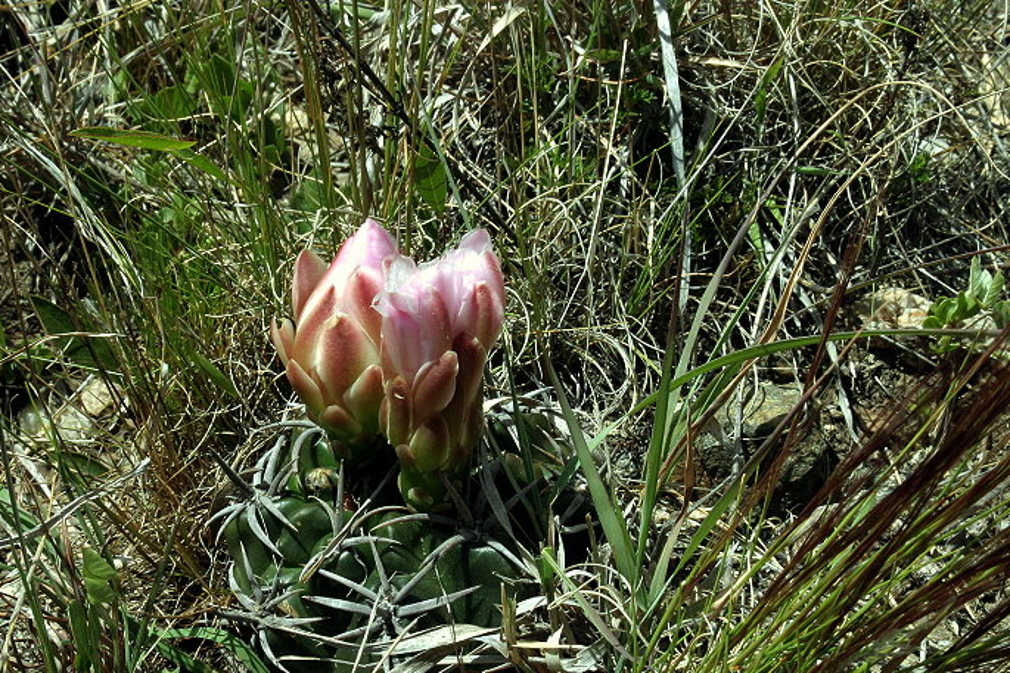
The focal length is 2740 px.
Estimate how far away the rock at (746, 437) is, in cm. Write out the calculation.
Edges: (698, 470), (799, 397)
Physical size ≈ 3.0 cm
Size in the image = sqrt((799 - 698)^2 + (470 - 397)^2) = 125 px
Depth = focal length * physical size / size in the image = 2740 * 3.0 / 125 = 65.8 cm
